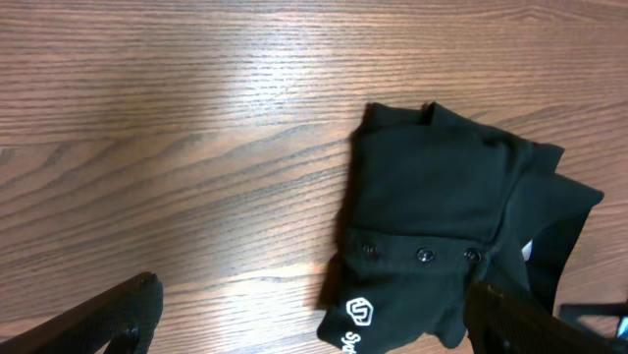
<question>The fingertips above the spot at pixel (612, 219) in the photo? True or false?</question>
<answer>False</answer>
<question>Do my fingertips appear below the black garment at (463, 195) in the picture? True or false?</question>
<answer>True</answer>
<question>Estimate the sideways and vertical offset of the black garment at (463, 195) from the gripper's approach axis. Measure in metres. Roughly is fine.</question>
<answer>0.12 metres to the right / 0.05 metres down</answer>
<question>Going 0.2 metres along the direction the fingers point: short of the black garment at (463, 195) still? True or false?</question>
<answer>False</answer>
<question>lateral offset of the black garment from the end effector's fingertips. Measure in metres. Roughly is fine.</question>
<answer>0.12 metres to the right</answer>
